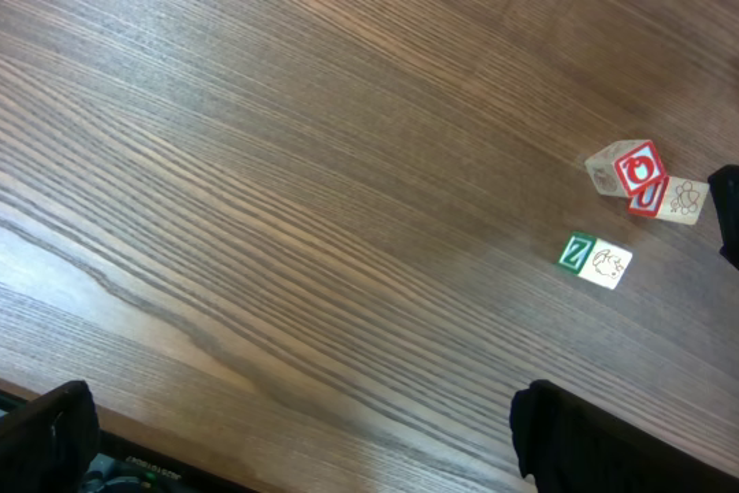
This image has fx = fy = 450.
the pale wooden cube at pixel (671, 200) - width ... 30 millimeters
the pale wooden cube at pixel (671, 200) length ... 44 millimeters
real distance the pale wooden cube at pixel (671, 200) to the red-faced cube at pixel (626, 169) ... 42 millimeters
the red-faced cube at pixel (626, 169) camera range ... 301 millimeters
